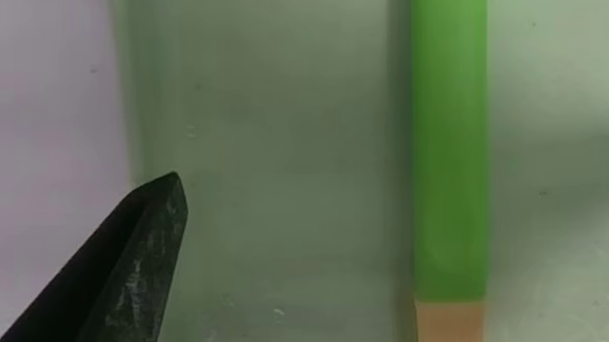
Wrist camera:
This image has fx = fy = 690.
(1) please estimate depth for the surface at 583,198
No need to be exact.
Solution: Close to 139 mm.
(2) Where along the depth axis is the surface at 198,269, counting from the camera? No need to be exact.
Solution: It's about 150 mm away.
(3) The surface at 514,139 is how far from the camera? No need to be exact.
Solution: Looks like 138 mm.
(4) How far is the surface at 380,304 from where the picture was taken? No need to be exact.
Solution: Maybe 147 mm.
